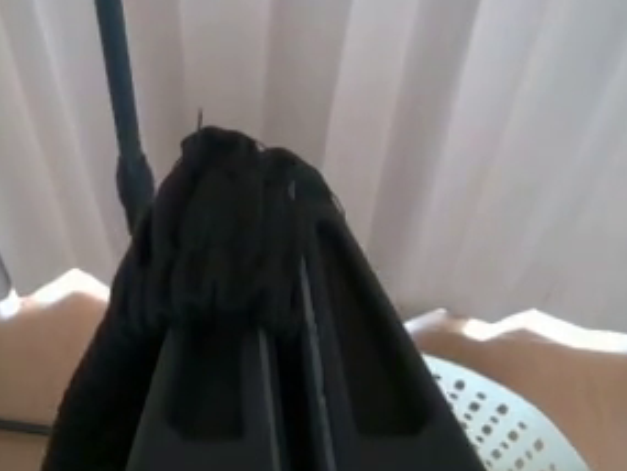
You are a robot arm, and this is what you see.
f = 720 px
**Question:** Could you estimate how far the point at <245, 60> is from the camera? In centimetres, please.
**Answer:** 104.0 cm.

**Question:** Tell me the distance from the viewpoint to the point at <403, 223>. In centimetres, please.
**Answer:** 129.7 cm.

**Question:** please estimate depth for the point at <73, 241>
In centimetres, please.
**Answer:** 139.3 cm.

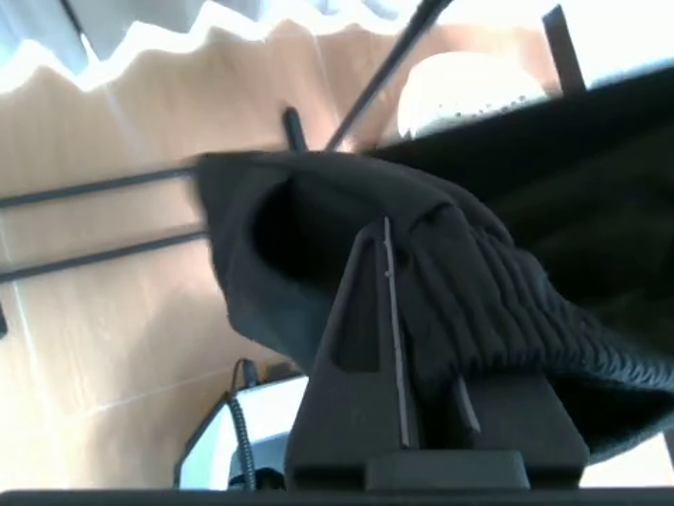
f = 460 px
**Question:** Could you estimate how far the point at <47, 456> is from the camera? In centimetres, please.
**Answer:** 103.6 cm.

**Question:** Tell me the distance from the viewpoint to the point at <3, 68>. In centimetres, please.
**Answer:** 109.3 cm.

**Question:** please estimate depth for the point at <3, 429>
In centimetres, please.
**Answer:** 102.5 cm.

